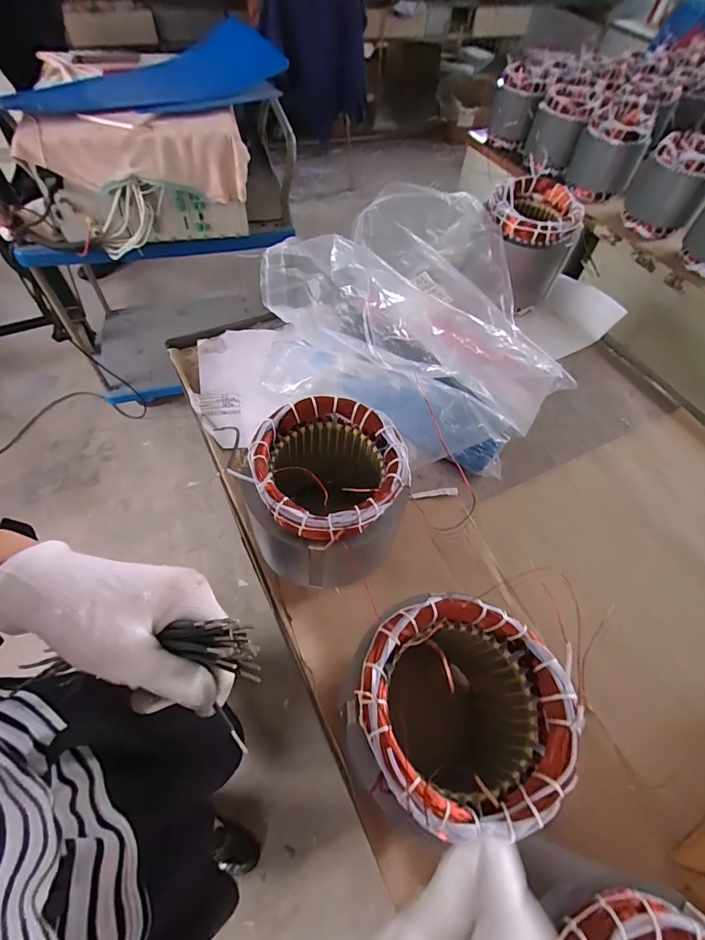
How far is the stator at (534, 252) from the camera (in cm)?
69.2
